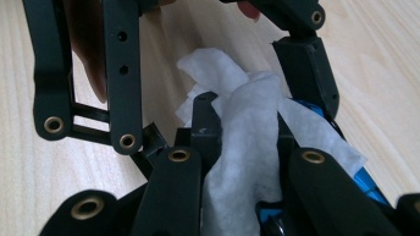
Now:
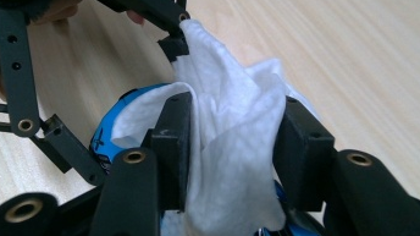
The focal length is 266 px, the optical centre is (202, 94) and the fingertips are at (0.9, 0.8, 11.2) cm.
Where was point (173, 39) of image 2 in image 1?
[299, 43]
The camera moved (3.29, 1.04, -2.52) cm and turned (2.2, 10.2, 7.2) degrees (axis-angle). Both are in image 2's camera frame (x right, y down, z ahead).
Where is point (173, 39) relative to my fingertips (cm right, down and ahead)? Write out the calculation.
Same point in image 1: (299, 43)
Lens distortion: small
With the camera's turn undone = (299, 43) rotated by (-2.2, -10.2, -7.2) degrees = (242, 47)
Disparity in x = 242 − 173 = 69 px
Pixels from centre = 242 − 202 = 40 px
Depth = (focal length × move right − pixels from centre × move ahead) / disparity = (266 × 3.29 − 40 × (-2.52)) / 69 = (875.14 − (-100.8)) / 69 = 975.94 / 69 = 14.1 cm
Right of the camera = (x − centre x) × depth / focal length = (173 − 202) × 14.1 / 266 = -1.5 cm
Down from the camera = (y − centre y) × depth / focal length = (39 − 94) × 14.1 / 266 = -2.9 cm
Offset = (right, down, depth) − fingertips = (-1.5, -2.9, 14.1) − (0.9, 0.8, 11.2) = (-2.4, -3.7, 2.9) cm
Between the fingers? no
